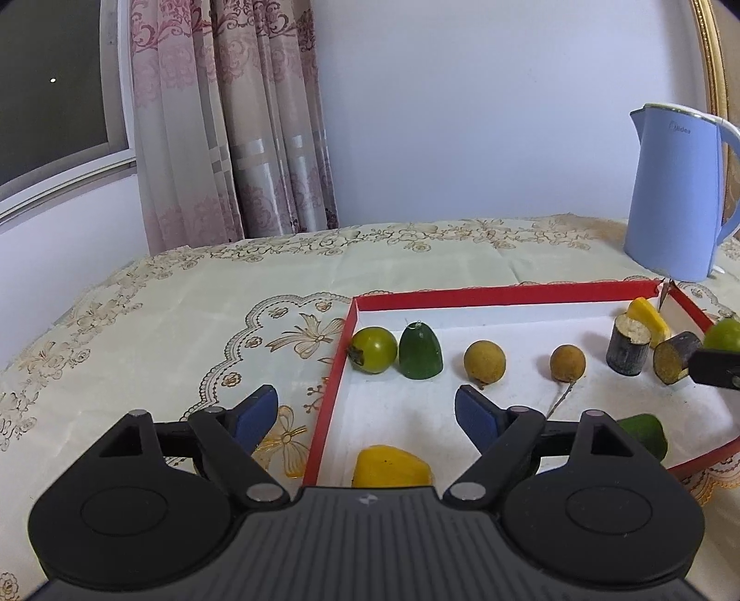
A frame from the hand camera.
So how long's the green fruit chunk seen at (420, 353)?
Around 4.1 cm.
Which object, the green fruit chunk seen at (420, 353) or the blue electric kettle, has more distance to the camera?
The blue electric kettle.
Judging by the image, how wide do you think the small green round fruit seen at (373, 347) is?
Around 3.3 cm.
Does the green fruit chunk seen at (420, 353) fit in 6 cm of space side to side?
Yes.
